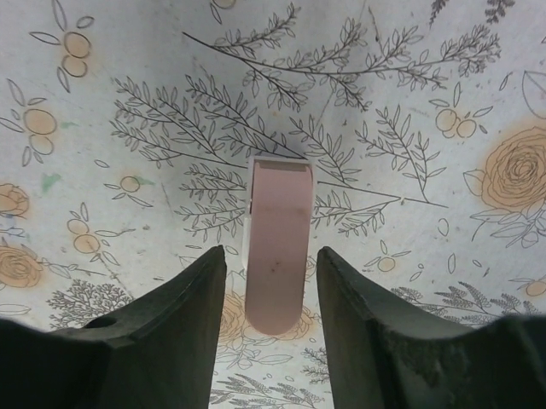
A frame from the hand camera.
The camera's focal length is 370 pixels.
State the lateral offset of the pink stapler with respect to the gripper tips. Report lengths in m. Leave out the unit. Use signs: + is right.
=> +0.003
